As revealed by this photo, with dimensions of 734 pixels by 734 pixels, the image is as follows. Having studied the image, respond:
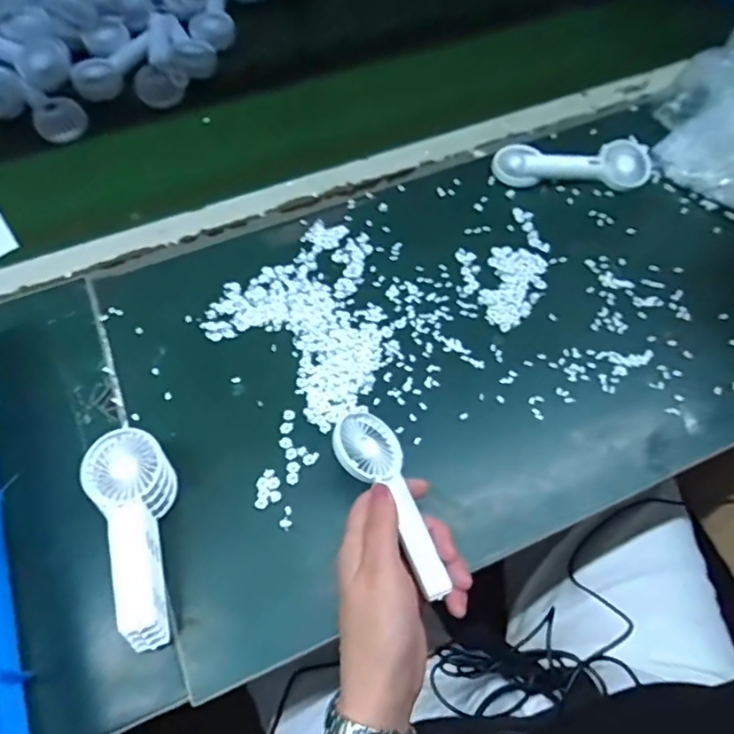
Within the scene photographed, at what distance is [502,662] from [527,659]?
0.022m

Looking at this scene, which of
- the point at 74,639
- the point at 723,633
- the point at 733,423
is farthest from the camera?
the point at 723,633

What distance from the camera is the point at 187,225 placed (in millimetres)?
593

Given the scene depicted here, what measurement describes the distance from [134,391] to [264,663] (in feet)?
0.836

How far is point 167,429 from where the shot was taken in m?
0.477

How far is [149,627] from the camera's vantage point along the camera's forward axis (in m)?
0.378

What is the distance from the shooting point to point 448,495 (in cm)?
45.4

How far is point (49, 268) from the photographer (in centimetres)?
56.7

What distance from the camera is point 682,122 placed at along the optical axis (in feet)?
2.075

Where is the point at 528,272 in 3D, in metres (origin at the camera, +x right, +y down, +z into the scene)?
(0.162, -0.095, 0.556)

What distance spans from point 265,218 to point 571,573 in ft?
1.601

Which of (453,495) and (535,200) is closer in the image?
(453,495)

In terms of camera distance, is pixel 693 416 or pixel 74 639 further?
pixel 693 416

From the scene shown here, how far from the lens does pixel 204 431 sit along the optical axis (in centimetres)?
47.6

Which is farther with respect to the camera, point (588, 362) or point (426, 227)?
point (426, 227)

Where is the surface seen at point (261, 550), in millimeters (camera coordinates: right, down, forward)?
(-82, 143, 432)

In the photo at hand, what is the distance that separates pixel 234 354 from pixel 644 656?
0.461m

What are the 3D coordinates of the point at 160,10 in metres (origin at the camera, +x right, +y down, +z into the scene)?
(-0.278, -0.481, 0.747)

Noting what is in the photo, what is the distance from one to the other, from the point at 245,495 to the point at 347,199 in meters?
0.346

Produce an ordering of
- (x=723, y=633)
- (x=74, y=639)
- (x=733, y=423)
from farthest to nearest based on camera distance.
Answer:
(x=723, y=633), (x=733, y=423), (x=74, y=639)

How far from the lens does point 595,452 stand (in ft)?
1.543

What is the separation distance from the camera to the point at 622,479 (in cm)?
46.1

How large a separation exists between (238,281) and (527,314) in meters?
0.287
